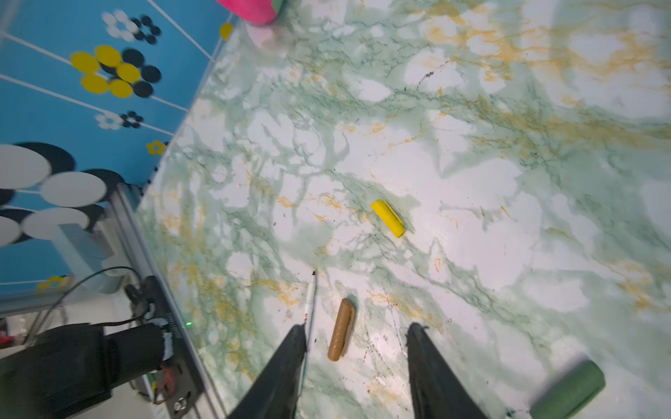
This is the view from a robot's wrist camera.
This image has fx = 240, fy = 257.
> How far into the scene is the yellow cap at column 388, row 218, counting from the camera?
Depth: 231 mm.
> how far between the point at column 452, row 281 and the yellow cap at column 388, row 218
My estimate is 77 mm.
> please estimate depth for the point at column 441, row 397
Estimated at 63 mm.
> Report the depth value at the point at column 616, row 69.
Close to 180 mm.
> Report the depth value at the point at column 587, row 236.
That's 177 mm.
